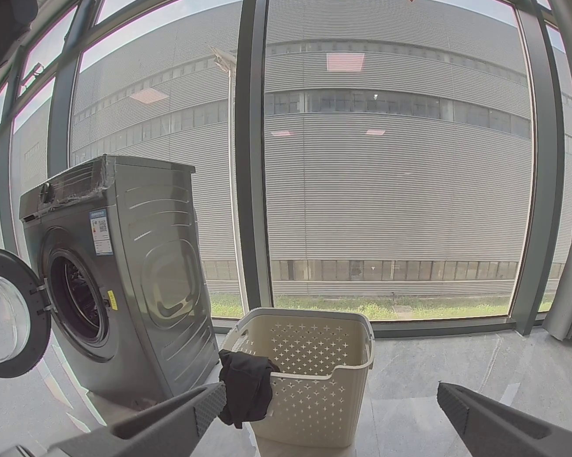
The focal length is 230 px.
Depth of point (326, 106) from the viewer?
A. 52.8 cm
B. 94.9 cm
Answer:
B
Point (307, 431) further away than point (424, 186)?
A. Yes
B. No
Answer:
B
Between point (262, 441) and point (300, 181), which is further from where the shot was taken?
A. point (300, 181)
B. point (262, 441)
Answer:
A
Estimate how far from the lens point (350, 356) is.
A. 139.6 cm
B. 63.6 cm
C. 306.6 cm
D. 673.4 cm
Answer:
B
